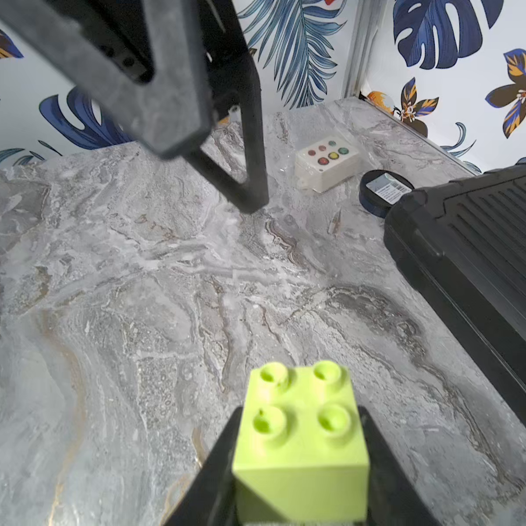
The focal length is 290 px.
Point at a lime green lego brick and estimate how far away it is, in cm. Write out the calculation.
Position in the image: (300, 468)
Opposite edges: (236, 442), (364, 441)
Size in pixels = √((364 − 236)² + (442 − 441)²) = 128 px
Physical size ≈ 3.4 cm
Depth = focal length × physical size ÷ size in pixels = 290 × 3.4 ÷ 128 = 7.7 cm
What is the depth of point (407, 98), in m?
0.633
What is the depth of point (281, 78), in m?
0.604
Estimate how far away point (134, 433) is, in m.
0.223
